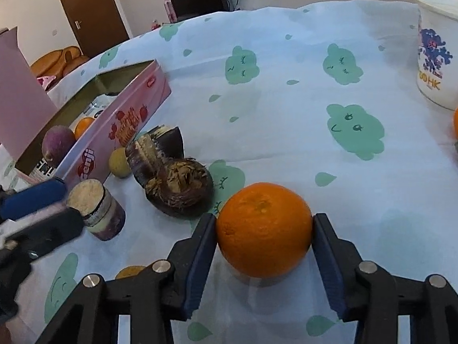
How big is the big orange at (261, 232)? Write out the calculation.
Physical size: about 4.5 cm
Edges: (230, 264), (299, 195)
Size in pixels = sqrt((299 - 230)^2 + (264 - 195)^2) = 98 px
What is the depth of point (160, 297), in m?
0.064
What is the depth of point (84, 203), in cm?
14.0
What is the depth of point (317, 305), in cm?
10.7
